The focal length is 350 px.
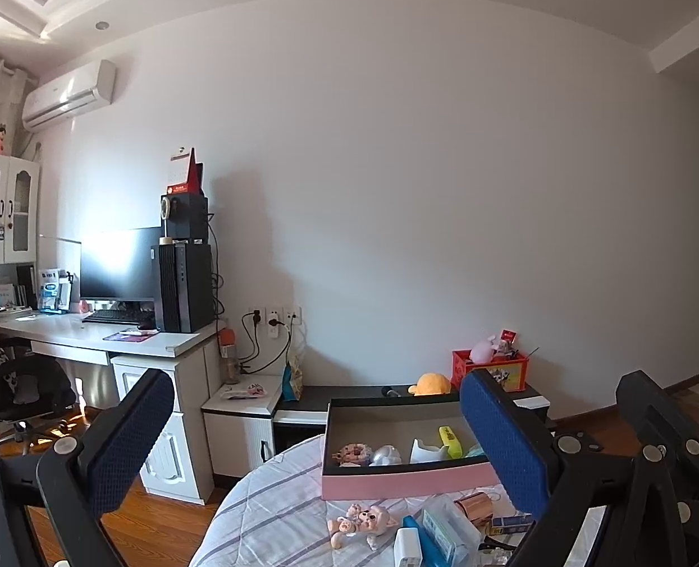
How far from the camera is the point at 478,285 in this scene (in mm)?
1610

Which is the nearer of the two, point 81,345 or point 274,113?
point 81,345

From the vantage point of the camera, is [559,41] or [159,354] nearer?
[159,354]

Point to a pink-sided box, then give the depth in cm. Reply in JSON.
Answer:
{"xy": [401, 485], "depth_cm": 41.3}

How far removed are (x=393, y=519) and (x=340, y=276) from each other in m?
1.302

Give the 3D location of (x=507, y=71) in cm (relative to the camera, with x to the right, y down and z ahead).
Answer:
(93.1, -117.3, 153.9)

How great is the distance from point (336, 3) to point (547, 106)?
1345mm

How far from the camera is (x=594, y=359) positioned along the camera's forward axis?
64.80 inches

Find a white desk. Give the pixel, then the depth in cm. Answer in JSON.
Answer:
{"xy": [109, 345], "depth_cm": 107.5}

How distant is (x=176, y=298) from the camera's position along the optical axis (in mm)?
1272

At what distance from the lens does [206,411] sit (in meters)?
1.252

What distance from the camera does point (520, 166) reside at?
1.575 meters

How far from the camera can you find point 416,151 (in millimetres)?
1572

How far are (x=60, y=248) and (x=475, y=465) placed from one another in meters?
2.362

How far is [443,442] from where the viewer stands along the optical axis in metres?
0.540

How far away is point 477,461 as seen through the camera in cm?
41.6

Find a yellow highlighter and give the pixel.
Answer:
(450,439)

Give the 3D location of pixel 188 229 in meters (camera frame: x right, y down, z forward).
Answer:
(-0.665, -0.225, 1.318)

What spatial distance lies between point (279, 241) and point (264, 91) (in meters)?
0.805
